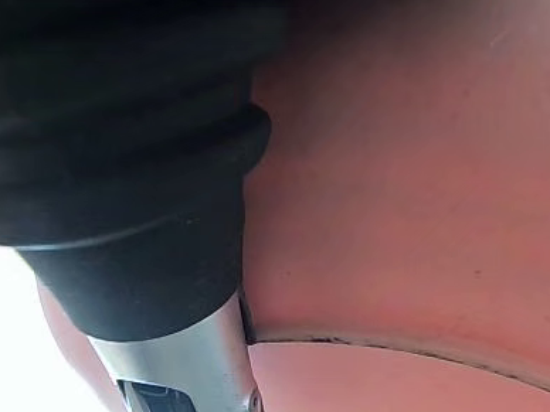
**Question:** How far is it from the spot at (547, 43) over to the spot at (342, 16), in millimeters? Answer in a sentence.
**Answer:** The segment joining the spot at (547, 43) and the spot at (342, 16) has a length of 33 millimeters.

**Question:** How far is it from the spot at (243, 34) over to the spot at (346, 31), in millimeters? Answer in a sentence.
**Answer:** The segment joining the spot at (243, 34) and the spot at (346, 31) has a length of 27 millimeters.

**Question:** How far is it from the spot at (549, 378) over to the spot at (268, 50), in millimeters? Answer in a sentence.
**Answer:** The segment joining the spot at (549, 378) and the spot at (268, 50) has a length of 69 millimeters.

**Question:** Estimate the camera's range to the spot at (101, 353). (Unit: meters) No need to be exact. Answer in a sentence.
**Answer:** Relative to the camera, the spot at (101, 353) sits at a depth of 0.07 meters.

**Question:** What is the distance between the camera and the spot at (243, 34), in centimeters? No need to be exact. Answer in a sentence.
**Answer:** Seen from the camera, the spot at (243, 34) lies at a depth of 5 centimeters.

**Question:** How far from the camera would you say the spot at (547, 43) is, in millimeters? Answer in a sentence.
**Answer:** Looking through the camera, the spot at (547, 43) is about 70 millimeters away.

